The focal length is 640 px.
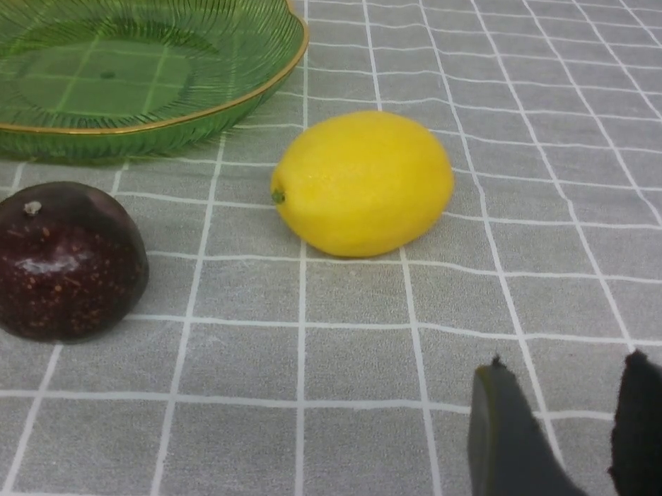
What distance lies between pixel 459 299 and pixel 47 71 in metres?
0.302

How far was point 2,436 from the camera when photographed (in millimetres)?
227

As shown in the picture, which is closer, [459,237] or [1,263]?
[1,263]

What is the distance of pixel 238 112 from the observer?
0.353 meters

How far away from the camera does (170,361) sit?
25.8 centimetres

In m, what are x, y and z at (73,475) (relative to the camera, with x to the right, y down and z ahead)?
(-0.089, 0.078, 0.219)

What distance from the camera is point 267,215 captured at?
332 millimetres

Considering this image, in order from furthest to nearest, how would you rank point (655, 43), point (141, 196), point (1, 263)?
point (655, 43) → point (141, 196) → point (1, 263)

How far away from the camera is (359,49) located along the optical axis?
48.6 centimetres

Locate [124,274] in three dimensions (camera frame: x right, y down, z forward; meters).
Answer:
(-0.080, 0.010, 0.248)

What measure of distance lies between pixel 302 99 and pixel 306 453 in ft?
0.839

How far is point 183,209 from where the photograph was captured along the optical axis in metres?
0.328

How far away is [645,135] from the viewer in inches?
17.03

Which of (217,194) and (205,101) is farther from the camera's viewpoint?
(205,101)

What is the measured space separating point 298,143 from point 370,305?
0.266 feet

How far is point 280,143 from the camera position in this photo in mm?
382

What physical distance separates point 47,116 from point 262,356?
0.205 metres

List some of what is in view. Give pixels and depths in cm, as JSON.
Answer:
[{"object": "lemon", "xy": [364, 182], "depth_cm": 27.2}]
